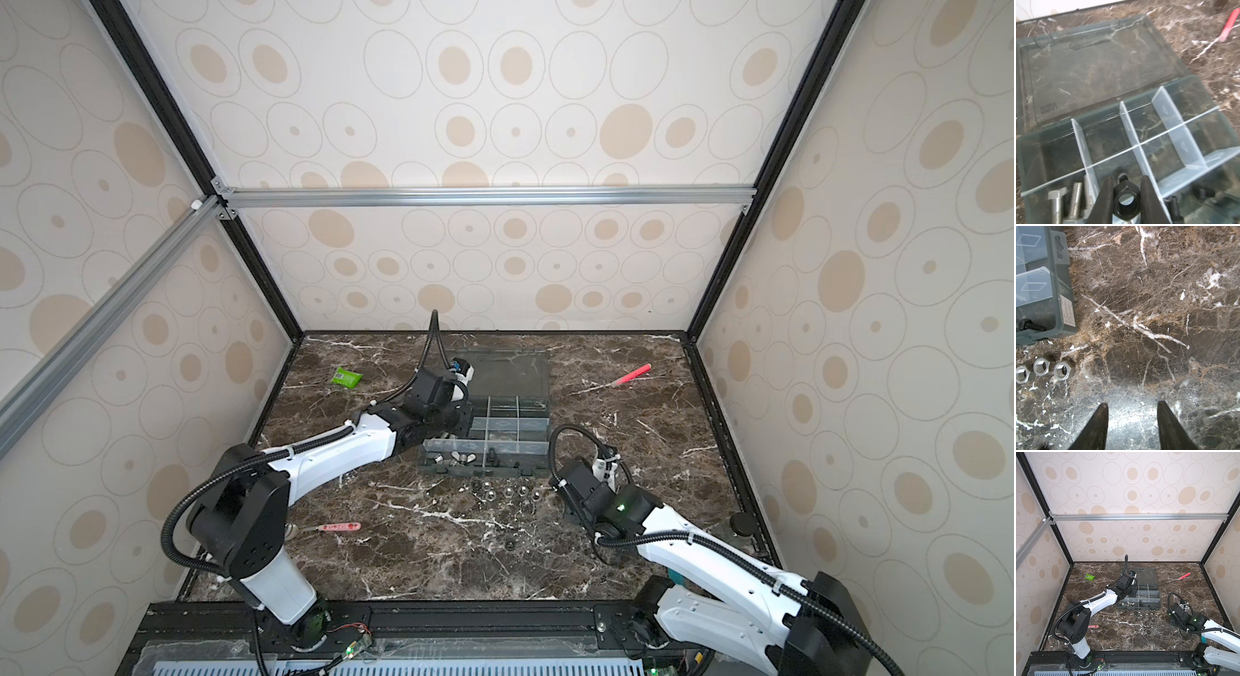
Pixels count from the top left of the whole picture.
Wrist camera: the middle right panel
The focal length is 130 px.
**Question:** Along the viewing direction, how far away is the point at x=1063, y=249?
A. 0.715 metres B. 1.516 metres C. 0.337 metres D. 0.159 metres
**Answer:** D

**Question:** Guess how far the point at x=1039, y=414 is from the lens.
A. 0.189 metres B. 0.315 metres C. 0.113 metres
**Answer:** A

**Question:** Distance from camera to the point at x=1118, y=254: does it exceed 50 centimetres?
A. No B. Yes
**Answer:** A

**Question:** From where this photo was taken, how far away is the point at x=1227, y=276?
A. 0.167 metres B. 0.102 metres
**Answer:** A

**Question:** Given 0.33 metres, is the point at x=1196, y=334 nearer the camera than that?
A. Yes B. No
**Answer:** A

